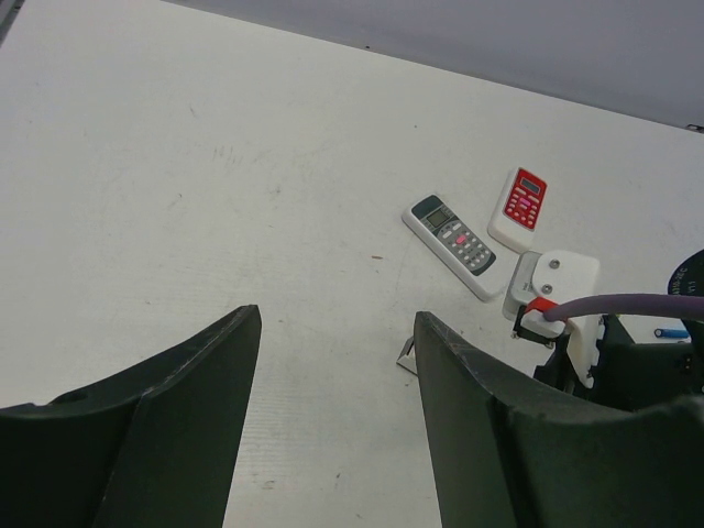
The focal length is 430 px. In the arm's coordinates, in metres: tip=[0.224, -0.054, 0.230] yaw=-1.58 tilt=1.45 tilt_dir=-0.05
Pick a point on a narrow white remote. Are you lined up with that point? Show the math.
Narrow white remote: at (458, 246)
Where the gripper would land if it went straight down: (259, 436)
Error right in the picture ≈ 0.182 m
Error up in the picture ≈ 0.201 m
Picture right, in the arm's axes = (cos(yaw), sin(yaw)) = (cos(-1.58), sin(-1.58)) = (-0.009, -1.000)
Picture up, in the arm's axes = (-sin(yaw), cos(yaw)) = (1.000, -0.009)
Move = error right × picture right + error up × picture up = 0.182 × (-0.009, -1.000) + 0.201 × (1.000, -0.009) = (0.199, -0.184) m
Target = tip + move = (0.224, -0.054) + (0.199, -0.184) = (0.423, -0.238) m
Distance to move = √(0.199² + (-0.184)²) = 0.271 m
Lined up (within 0.02 m)? 0.271 ≥ 0.02, so no
